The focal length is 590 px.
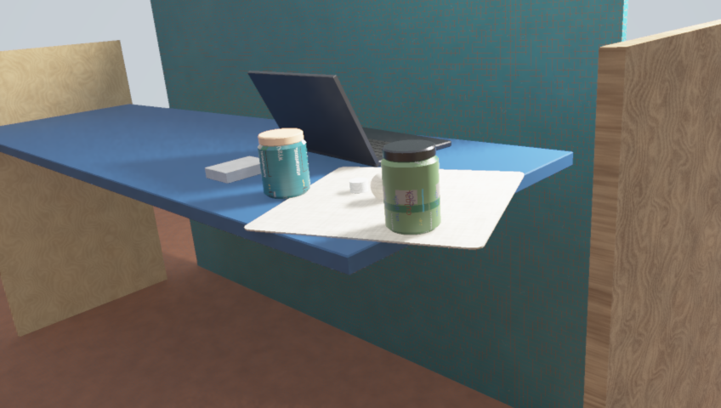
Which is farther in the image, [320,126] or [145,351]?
[145,351]

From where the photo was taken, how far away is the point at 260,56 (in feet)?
6.70

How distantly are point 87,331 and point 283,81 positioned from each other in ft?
5.28

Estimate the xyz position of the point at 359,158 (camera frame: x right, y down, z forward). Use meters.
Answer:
(-0.003, -0.090, 1.174)

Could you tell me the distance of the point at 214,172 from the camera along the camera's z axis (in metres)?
1.14

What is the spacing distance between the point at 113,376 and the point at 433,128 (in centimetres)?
133.7

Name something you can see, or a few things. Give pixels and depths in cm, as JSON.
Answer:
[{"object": "jar", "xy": [411, 187], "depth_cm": 75.9}, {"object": "laptop", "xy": [326, 116], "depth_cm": 115.6}, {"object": "box", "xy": [234, 170], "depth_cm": 112.7}]

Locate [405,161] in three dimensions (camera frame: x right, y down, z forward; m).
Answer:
(0.057, -0.054, 0.752)

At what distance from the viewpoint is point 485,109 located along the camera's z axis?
146.3 centimetres

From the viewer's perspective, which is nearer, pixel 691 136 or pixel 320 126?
pixel 691 136

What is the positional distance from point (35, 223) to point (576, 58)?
2015 millimetres

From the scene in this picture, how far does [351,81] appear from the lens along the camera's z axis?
176.4 centimetres

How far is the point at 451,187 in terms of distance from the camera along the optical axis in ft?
3.20

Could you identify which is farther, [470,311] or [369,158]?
[470,311]

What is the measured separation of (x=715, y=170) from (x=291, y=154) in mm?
592

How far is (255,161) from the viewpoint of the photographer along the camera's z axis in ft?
3.89

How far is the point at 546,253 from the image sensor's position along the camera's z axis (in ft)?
4.77

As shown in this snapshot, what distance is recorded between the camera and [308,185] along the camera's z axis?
1004 mm
